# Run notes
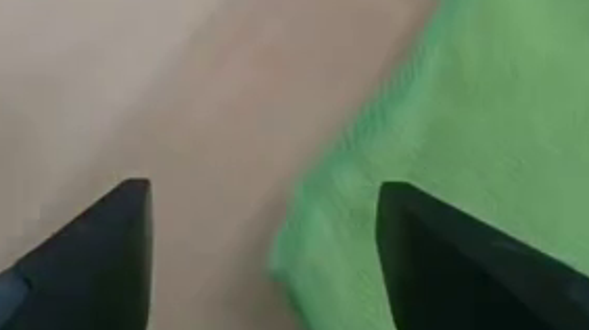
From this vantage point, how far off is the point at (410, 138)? 153 mm
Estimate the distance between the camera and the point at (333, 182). 146 mm
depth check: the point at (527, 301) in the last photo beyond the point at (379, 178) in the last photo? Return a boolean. false
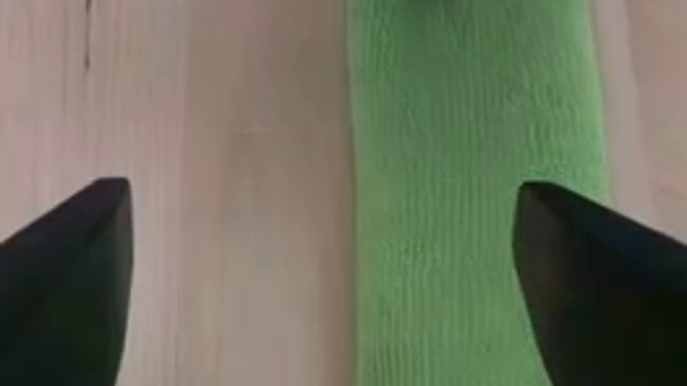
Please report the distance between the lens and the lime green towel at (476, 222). 233 mm
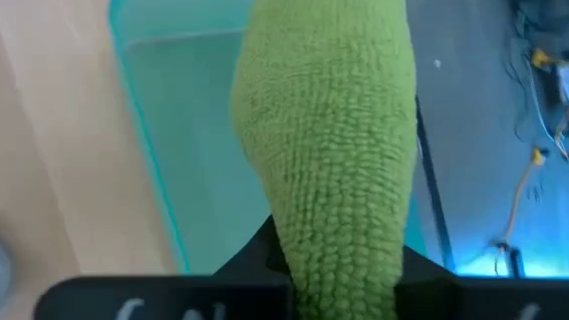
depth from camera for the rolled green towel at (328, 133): 82 mm
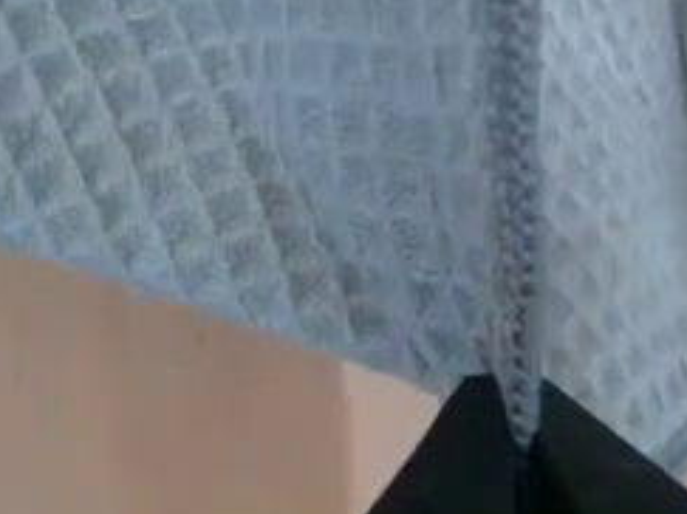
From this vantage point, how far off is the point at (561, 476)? 75 mm
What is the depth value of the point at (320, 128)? 155 mm
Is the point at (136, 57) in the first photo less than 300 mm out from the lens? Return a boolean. true
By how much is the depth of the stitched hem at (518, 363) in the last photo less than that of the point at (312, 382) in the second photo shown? 125 mm
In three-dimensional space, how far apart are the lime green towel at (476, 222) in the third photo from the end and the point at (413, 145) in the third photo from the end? 26 mm
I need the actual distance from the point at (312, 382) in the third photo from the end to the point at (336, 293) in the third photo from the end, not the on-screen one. 23 mm
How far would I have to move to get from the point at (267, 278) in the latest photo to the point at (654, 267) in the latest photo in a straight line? 85 mm
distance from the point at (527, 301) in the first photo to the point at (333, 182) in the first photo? 76 mm
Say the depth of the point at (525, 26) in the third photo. 2415 mm
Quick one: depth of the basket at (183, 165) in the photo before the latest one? 238 mm
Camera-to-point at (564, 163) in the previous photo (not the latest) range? 2686 mm
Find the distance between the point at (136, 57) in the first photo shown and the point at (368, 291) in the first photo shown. 69 mm
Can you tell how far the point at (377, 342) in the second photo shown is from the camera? 221 mm
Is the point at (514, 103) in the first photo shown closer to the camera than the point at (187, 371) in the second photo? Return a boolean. true
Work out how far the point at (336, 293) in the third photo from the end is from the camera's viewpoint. 228 mm
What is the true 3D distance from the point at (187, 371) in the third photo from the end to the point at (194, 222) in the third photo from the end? 37 mm
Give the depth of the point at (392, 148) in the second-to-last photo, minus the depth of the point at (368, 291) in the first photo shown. -60 mm
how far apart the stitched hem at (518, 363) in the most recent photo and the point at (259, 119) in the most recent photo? 79 mm
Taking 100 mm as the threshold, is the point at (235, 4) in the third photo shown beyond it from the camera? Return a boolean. true
